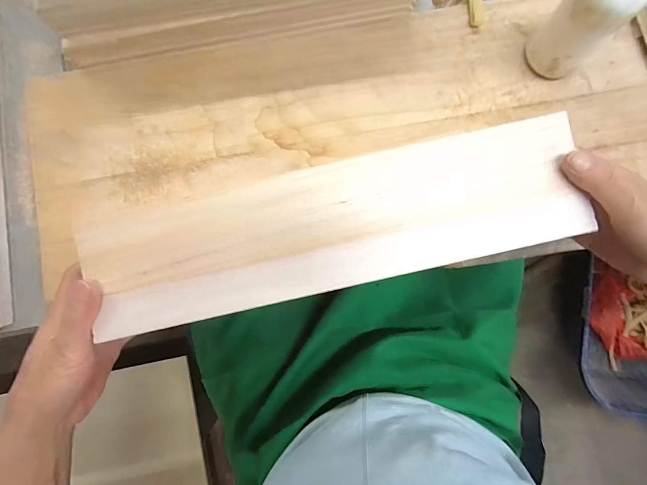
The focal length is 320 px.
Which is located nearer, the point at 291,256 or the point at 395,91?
the point at 291,256

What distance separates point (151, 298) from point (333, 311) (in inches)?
9.63

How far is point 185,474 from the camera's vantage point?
0.597m

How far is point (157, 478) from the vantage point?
0.577 m

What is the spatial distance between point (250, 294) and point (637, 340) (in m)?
1.232

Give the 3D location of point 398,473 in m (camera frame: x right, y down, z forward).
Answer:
(0.054, 0.167, 0.232)

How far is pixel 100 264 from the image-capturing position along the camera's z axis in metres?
0.244

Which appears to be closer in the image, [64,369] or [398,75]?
[64,369]

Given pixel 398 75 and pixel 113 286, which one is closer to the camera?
pixel 113 286

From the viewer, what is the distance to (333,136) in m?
0.352

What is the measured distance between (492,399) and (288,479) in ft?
0.823

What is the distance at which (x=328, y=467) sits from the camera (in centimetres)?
26.4

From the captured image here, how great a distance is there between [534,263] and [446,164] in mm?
914

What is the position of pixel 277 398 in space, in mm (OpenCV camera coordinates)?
(-54, 182, 374)

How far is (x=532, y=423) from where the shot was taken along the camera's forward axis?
1.266 feet

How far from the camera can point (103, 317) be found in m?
0.242

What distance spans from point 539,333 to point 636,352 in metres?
0.259

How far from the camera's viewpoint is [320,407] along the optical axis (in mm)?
348

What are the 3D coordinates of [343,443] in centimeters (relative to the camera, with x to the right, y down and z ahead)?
(1.8, 17.7, 28.2)

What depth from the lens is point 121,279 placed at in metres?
0.243

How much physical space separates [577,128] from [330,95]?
277 millimetres
